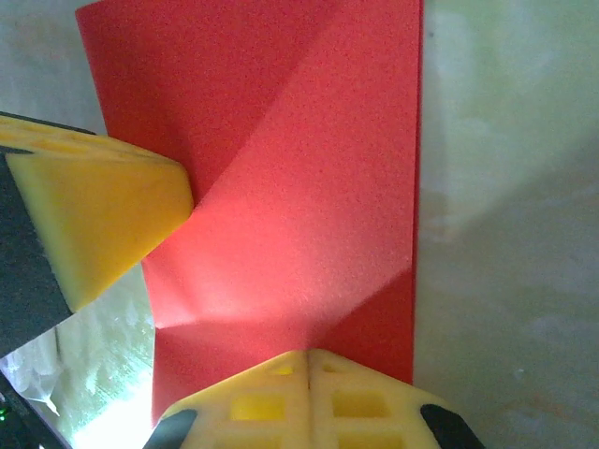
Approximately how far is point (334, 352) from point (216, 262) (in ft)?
0.134

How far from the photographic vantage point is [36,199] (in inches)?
2.74

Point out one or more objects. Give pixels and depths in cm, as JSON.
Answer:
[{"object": "sheet", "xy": [309, 187], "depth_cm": 7.7}]

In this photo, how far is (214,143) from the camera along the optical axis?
0.296ft

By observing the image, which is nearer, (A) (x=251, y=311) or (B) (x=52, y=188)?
(B) (x=52, y=188)

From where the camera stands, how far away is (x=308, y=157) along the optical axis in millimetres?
75

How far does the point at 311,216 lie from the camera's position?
0.079m

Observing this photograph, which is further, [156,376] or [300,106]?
[156,376]

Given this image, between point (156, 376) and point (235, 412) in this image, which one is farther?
point (156, 376)

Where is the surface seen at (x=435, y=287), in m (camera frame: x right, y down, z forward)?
(0.025, 0.012, 0.069)

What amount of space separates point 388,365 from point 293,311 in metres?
0.026

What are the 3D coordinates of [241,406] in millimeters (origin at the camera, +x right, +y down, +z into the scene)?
(-12, 36, 71)

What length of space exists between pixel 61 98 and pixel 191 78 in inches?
3.10

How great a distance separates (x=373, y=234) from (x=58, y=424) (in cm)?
34.5

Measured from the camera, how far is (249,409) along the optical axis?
0.237ft

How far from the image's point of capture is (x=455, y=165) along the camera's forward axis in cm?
6.0

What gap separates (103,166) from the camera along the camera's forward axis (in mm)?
79

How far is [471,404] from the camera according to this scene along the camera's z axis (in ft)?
0.233
